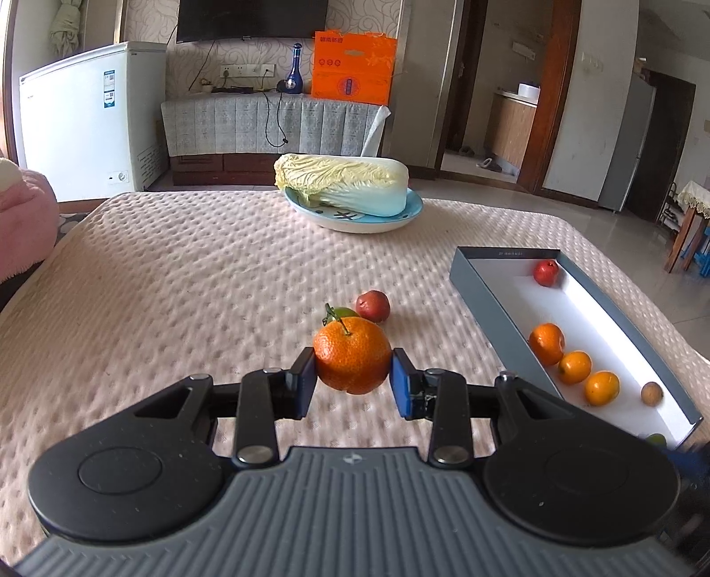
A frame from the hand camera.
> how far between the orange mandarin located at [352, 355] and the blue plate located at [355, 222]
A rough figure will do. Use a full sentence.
Going straight from the orange mandarin located at [352, 355] to the blue plate located at [355, 222] covers 11in.
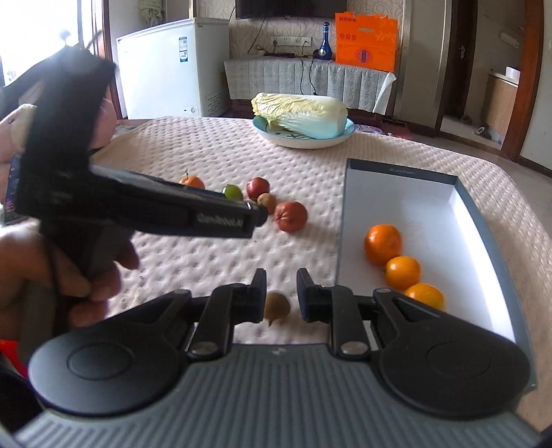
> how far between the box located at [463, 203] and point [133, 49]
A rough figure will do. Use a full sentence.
Going straight from the box located at [463, 203] to point [133, 49] covers 88in.
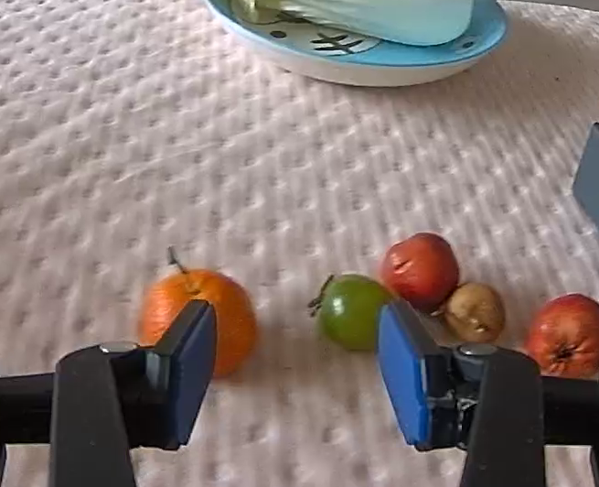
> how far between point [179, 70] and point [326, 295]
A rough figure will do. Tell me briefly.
Going straight from point [179, 70] to point [326, 295] covers 8in.
